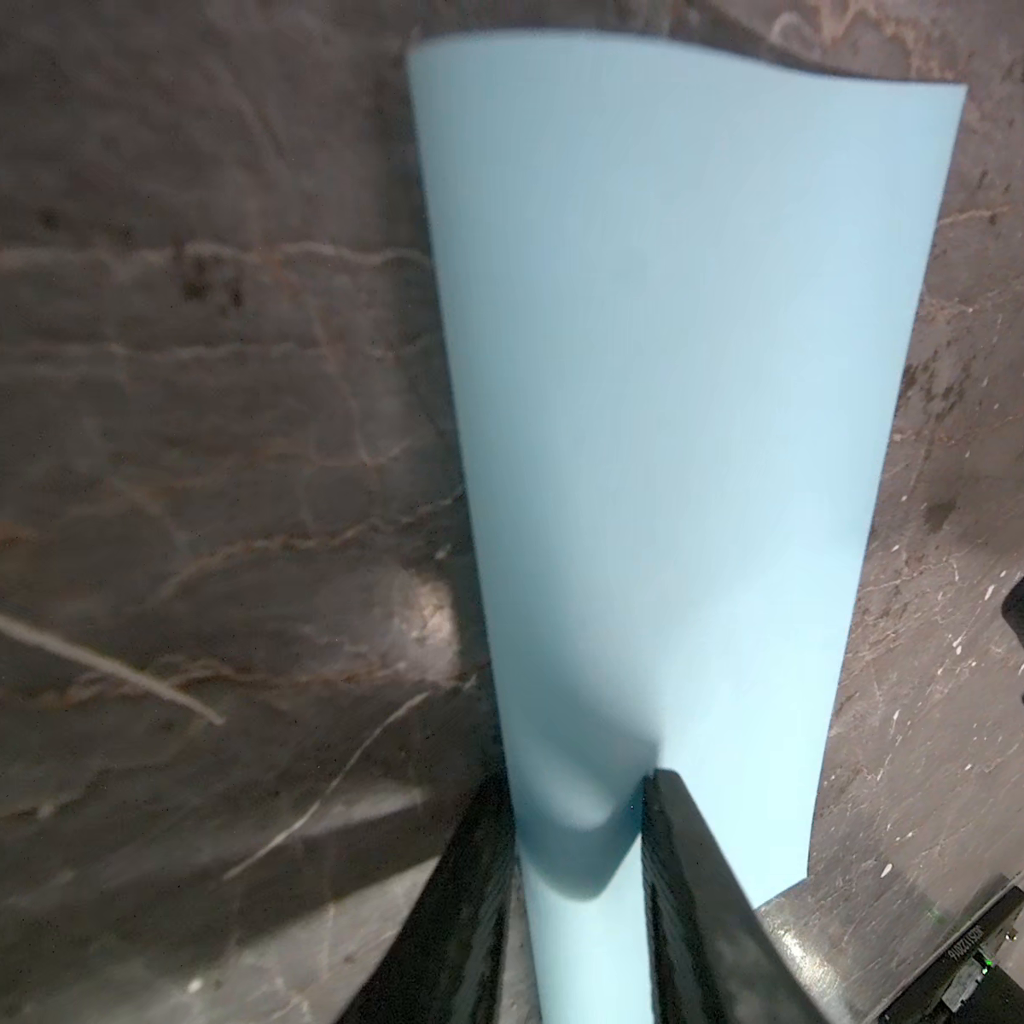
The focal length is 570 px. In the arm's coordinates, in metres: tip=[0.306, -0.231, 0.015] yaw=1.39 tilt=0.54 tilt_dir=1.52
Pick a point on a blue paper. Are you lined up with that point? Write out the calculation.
Blue paper: pixel (683, 204)
Where the gripper would land: (572, 817)
Offset right in the picture: about 0.018 m
Offset up in the picture: about 0.086 m
Picture right, in the arm's axes = (cos(yaw), sin(yaw)) = (cos(1.39), sin(1.39)) = (0.180, 0.984)
Picture up, in the arm's axes = (-sin(yaw), cos(yaw)) = (-0.984, 0.180)
Move = offset right * picture right + offset up * picture up = 0.018 * (0.180, 0.984) + 0.086 * (-0.984, 0.180) = (-0.081, 0.033) m
New position = tip + move = (0.306, -0.231) + (-0.081, 0.033) = (0.225, -0.198) m
Length of the move = sqrt((-0.081)^2 + 0.033^2) = 0.087 m
Lined up (within 0.02 m)? 0.087 >= 0.02, so no
